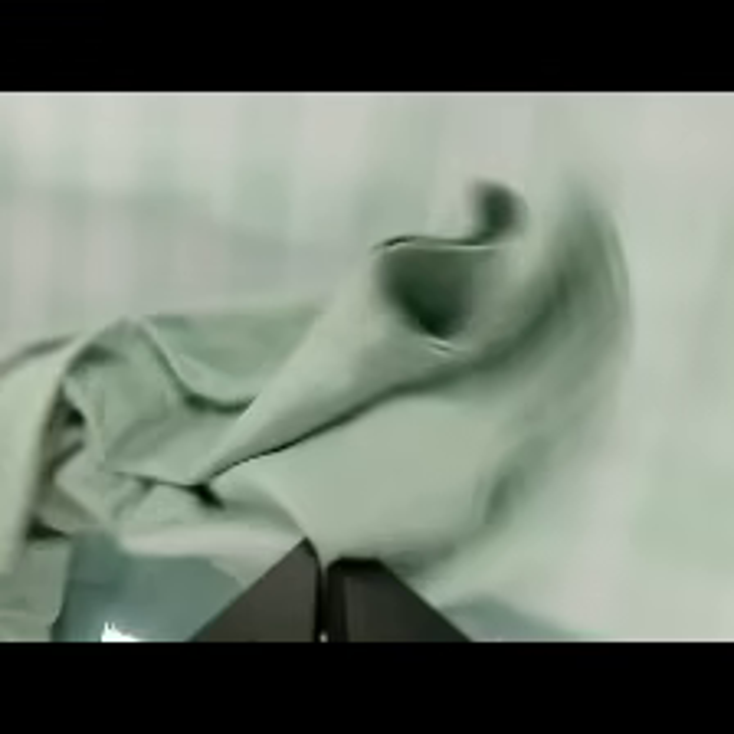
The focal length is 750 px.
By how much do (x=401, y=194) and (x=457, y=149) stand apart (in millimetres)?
33

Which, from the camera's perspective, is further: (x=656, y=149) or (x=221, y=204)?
(x=221, y=204)

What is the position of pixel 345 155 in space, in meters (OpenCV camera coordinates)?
(0.013, -0.121, 0.361)

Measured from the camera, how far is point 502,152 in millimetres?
323

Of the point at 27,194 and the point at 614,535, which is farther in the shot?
the point at 27,194

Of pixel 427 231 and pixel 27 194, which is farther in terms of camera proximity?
pixel 27 194

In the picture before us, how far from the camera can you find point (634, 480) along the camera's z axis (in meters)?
0.30

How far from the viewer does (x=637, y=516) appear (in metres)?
0.30

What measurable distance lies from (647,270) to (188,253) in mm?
250

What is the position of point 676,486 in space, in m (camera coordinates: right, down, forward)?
(0.140, 0.031, 0.295)

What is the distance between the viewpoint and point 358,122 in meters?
0.36

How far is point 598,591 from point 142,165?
34.2cm

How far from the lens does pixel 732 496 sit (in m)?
0.28

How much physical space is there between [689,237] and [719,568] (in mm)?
126

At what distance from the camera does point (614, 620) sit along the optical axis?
1.013ft

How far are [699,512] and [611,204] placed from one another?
0.412ft

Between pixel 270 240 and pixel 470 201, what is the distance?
11.5cm

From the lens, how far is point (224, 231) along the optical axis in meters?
0.42

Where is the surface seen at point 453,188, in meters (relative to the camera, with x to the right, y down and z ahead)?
(0.061, -0.098, 0.337)

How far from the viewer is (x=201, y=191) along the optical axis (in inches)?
16.73

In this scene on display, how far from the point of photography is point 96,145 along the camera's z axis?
469 mm
